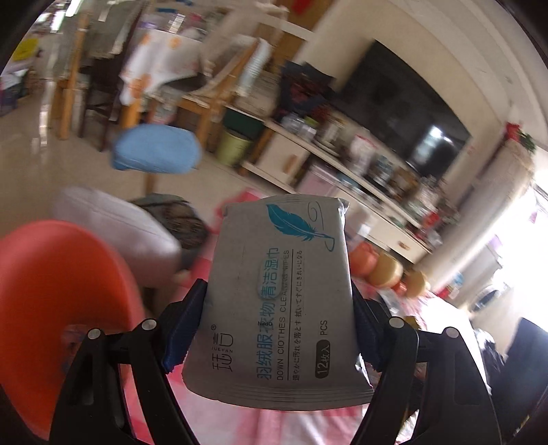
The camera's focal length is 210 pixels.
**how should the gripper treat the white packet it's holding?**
Gentle squeeze, avoid puncturing it

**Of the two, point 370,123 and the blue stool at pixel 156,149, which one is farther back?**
Point 370,123 is further.

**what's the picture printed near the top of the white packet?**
It's a blue feather.

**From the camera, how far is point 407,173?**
Looks like 1.51 metres.

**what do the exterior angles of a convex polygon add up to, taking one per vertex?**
They always add up to 360 degrees.

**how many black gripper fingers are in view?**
There are two black gripper fingers.

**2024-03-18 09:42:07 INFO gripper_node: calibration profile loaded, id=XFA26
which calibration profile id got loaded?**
XFA26

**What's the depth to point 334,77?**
Looks like 1.22 metres.

